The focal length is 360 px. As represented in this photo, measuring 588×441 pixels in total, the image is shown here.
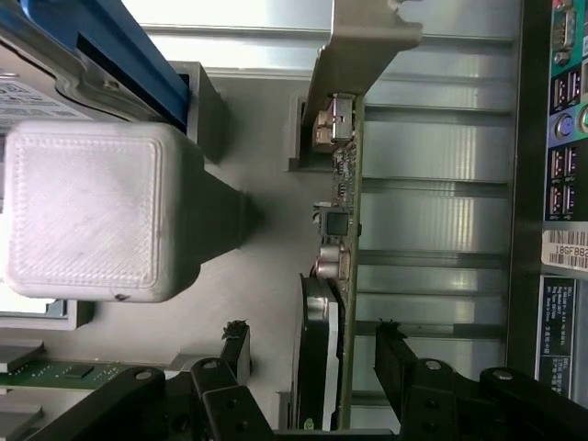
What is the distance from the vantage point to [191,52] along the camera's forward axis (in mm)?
198

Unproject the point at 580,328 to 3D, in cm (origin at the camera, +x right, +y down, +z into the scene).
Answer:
(14.5, 5.2, 18.1)

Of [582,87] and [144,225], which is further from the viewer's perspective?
[582,87]

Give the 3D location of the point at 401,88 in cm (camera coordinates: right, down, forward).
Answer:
(5.9, -7.4, 19.6)

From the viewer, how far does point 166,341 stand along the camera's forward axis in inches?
7.65

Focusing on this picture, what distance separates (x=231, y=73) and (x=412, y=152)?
0.353 feet

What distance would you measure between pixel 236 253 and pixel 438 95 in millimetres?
139

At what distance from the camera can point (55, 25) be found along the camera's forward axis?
7.1 centimetres

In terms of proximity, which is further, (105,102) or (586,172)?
(586,172)

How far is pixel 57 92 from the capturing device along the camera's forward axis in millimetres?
101

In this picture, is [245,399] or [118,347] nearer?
[245,399]

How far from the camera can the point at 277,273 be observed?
194mm

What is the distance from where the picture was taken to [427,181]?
19.7cm

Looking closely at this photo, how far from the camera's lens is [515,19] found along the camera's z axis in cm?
19.0

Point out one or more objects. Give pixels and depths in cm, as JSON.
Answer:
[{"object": "gpu", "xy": [340, 211], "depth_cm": 12.3}]

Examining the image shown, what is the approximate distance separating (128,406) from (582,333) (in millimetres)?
208

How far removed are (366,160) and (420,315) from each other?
0.297 ft

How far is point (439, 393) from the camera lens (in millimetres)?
86
